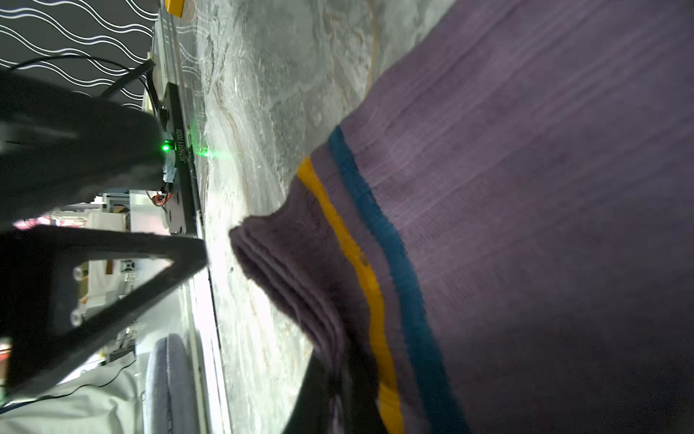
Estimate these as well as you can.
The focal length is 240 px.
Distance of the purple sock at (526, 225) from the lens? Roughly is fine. ~0.05 meters
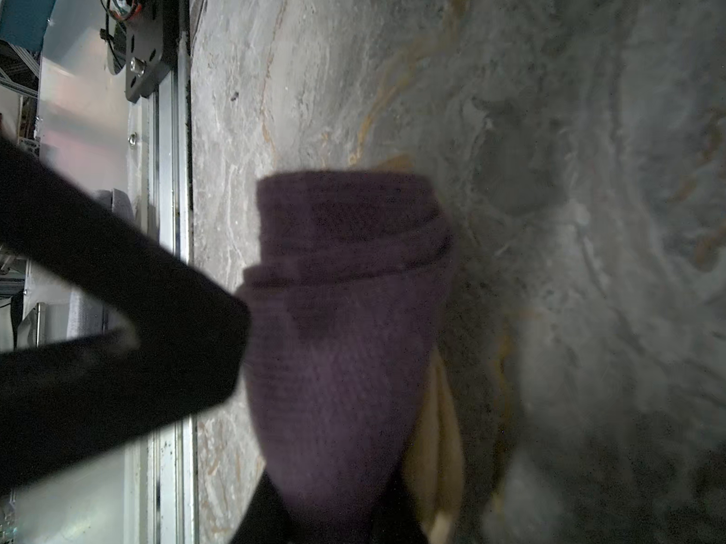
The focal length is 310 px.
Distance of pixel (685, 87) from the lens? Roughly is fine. ~0.07 meters
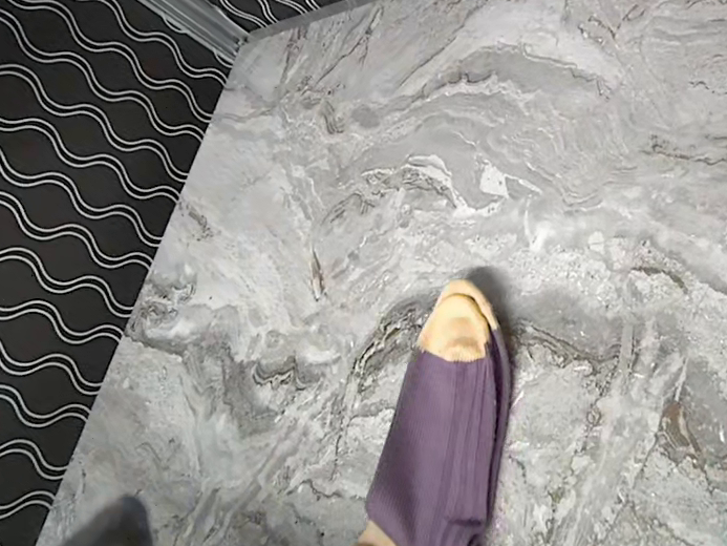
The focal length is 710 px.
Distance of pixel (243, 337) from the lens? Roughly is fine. ~0.69 meters
